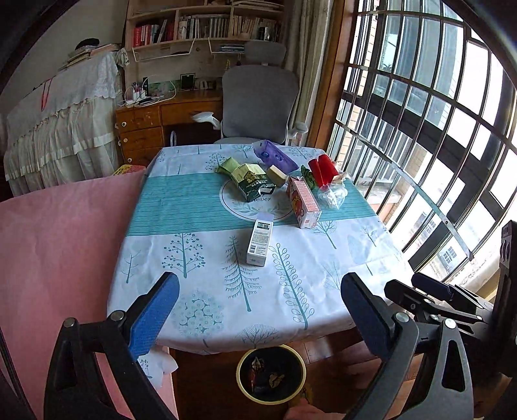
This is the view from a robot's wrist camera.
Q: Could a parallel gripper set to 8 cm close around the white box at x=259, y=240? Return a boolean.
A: True
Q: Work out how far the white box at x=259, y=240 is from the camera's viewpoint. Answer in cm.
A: 36.0 cm.
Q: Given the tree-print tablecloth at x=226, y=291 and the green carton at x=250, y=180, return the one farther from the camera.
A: The green carton is further away.
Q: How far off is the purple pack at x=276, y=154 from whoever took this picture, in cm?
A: 58.0 cm, roughly.
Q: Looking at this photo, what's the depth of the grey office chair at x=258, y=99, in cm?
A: Roughly 106.8 cm.
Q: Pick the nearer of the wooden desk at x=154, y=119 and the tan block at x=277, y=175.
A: The nearer one is the tan block.
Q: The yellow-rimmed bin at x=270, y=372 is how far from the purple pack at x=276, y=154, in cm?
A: Somewhere around 86.1 cm.
